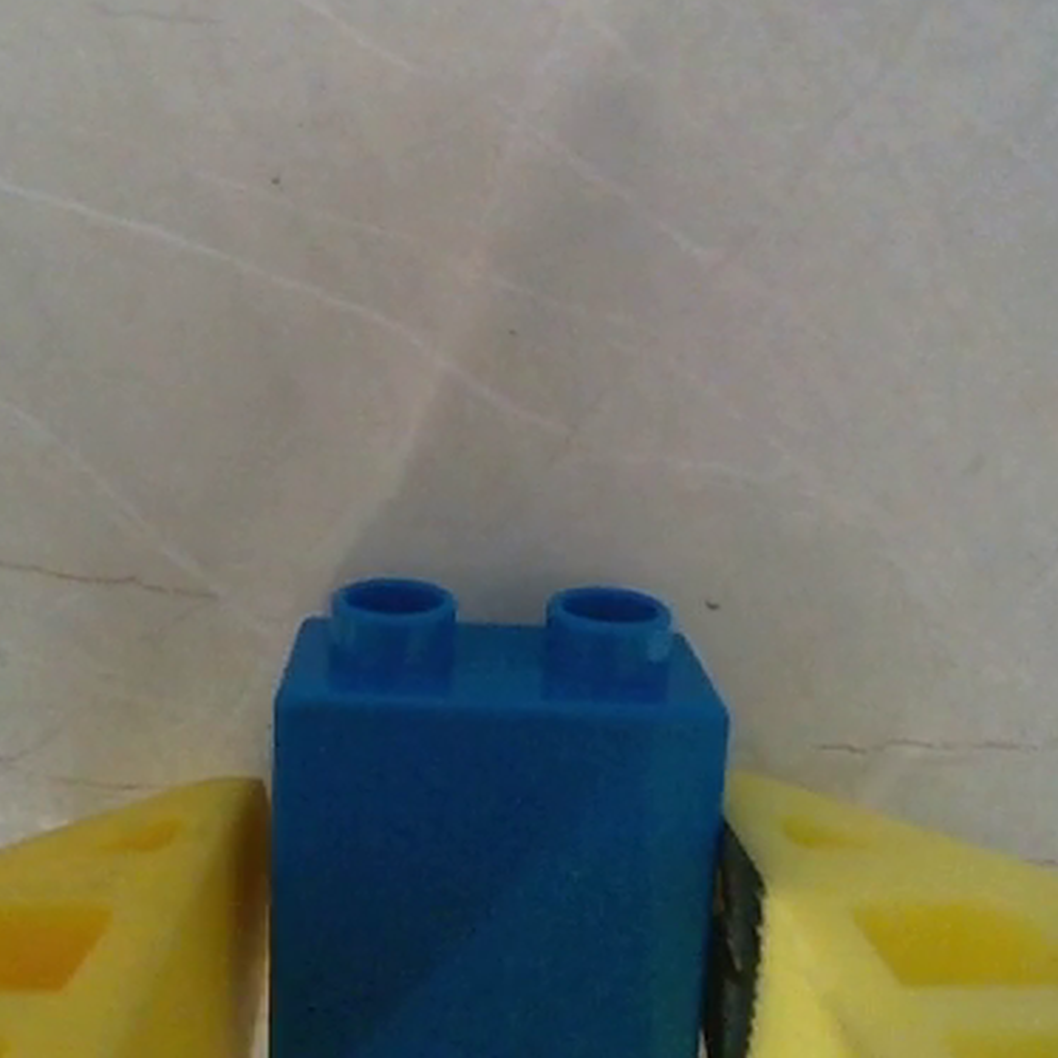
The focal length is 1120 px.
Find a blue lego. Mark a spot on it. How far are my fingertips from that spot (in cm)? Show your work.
Where the fingertips would meet: pixel (479, 830), depth ~ 9.3 cm
Blue lego: pixel (496, 790), depth ~ 7.5 cm
Ahead = object depth - fingertip depth = 7.5 - 9.3 = -1.8 cm
Right of the fingertips ~ 0.1 cm
Down from the fingertips ~ -0.9 cm
Distance = sqrt(ahead**2 + right**2 + down**2) = sqrt((-1.8)**2 + 0.1**2 + (-0.9)**2) = 2.0 cm
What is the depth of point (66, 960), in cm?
7.1
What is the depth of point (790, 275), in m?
0.09
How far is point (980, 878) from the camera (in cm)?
7.1
